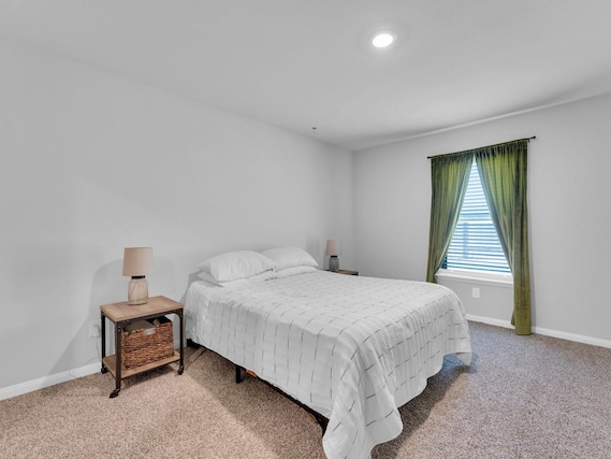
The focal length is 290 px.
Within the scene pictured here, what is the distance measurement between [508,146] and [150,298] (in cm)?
421

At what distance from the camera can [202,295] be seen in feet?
8.76

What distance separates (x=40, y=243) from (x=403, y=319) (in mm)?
2711

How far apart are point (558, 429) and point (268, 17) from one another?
3092 mm

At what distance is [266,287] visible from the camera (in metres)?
2.76

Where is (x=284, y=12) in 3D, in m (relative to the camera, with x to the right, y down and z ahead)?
(-0.14, -1.35, 1.83)

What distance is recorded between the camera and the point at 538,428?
70.6 inches

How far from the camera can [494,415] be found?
191 cm

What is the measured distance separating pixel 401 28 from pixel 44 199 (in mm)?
2888

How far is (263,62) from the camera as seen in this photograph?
93.8 inches

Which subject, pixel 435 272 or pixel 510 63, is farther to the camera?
pixel 435 272

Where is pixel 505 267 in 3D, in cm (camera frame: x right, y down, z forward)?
(245, 46, 365)

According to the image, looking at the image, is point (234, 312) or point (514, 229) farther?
point (514, 229)

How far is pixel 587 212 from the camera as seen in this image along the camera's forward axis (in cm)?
310

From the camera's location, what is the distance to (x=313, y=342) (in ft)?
5.48

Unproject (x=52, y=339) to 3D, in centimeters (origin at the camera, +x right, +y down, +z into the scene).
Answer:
(-197, 85, 224)

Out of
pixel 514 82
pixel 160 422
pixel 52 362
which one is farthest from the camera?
pixel 514 82

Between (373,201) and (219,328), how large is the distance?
3.26 meters

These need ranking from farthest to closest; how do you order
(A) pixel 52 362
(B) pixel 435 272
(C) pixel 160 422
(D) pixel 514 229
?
(B) pixel 435 272
(D) pixel 514 229
(A) pixel 52 362
(C) pixel 160 422

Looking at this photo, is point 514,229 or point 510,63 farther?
point 514,229

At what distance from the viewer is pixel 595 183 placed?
10.0 feet

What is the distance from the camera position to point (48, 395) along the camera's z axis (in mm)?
2093

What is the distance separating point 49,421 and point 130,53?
2.62 meters
